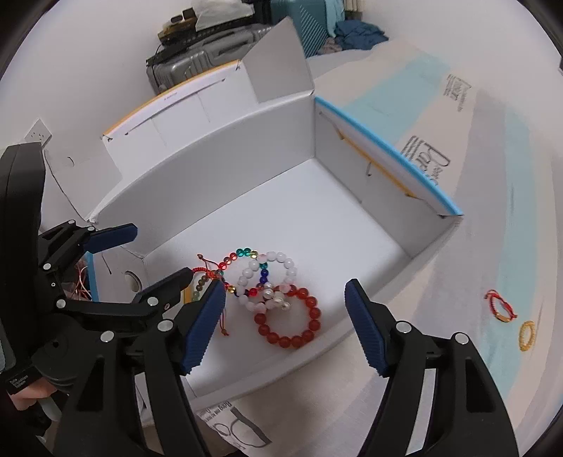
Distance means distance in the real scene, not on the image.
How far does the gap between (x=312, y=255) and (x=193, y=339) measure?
209 mm

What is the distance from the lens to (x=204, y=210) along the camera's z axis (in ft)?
0.981

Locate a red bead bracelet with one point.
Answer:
(289,322)

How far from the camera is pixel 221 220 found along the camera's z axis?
0.303 meters

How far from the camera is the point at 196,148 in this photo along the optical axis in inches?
8.70

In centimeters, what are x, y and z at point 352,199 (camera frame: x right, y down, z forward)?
(9.3, -4.2, 30.1)

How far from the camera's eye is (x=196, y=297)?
250 mm

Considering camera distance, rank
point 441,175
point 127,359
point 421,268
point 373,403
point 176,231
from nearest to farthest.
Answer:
point 127,359 → point 421,268 → point 373,403 → point 176,231 → point 441,175

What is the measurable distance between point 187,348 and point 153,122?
0.449m

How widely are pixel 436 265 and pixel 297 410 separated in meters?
0.263

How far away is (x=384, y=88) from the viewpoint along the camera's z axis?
478 mm

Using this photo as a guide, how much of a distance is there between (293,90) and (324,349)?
1.068 ft

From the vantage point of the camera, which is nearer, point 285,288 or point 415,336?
point 415,336

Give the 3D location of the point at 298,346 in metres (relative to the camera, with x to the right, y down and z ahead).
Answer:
(0.012, 0.128, 0.212)

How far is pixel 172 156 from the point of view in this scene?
20.9 cm

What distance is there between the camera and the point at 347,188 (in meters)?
0.305

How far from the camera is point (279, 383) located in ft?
0.660

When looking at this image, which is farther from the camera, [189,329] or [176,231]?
[176,231]
